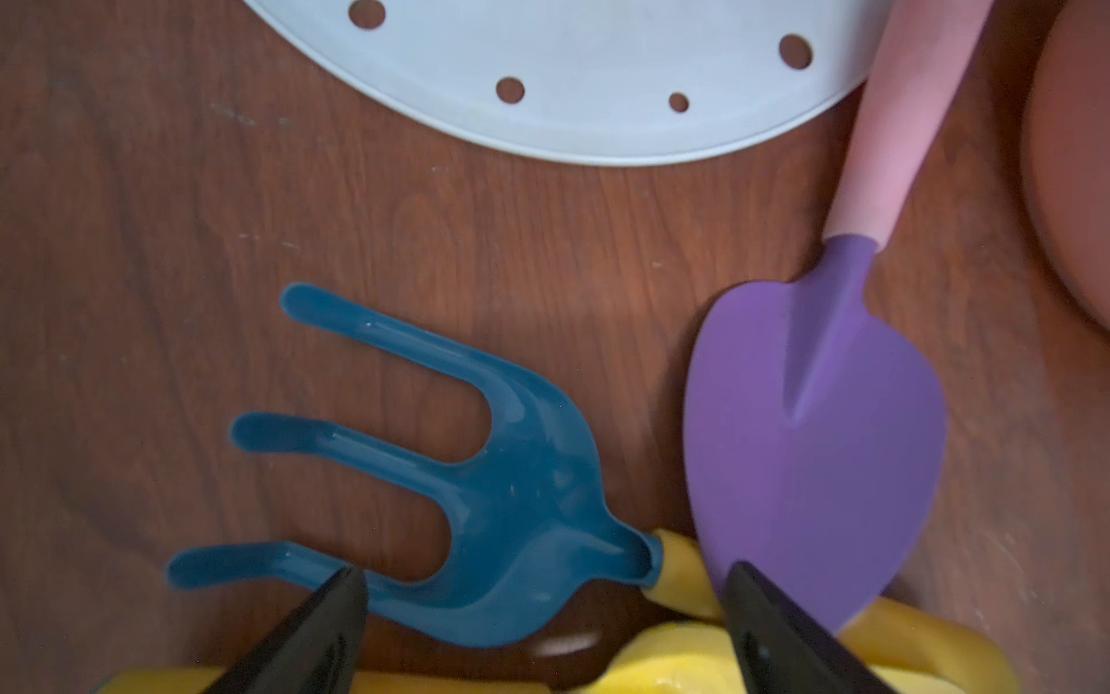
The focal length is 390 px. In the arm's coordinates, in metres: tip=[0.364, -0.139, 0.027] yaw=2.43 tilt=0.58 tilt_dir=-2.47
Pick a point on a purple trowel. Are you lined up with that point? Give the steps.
Purple trowel: at (815, 398)
Where the gripper would land: (542, 561)
Offset right in the picture ≈ 0.082 m
Offset up in the picture ≈ 0.041 m
Picture right, in the arm's axes = (cos(yaw), sin(yaw)) = (cos(2.43), sin(2.43)) = (-0.757, 0.653)
Picture up, in the arm's axes = (-sin(yaw), cos(yaw)) = (-0.653, -0.757)
Move = offset right × picture right + offset up × picture up = 0.082 × (-0.757, 0.653) + 0.041 × (-0.653, -0.757) = (-0.089, 0.023) m
New position = tip + move = (0.364, -0.139) + (-0.089, 0.023) = (0.275, -0.116) m
Length of the move = √((-0.089)² + 0.023²) = 0.092 m
Lined up (within 0.02 m)? 0.092 ≥ 0.02, so no
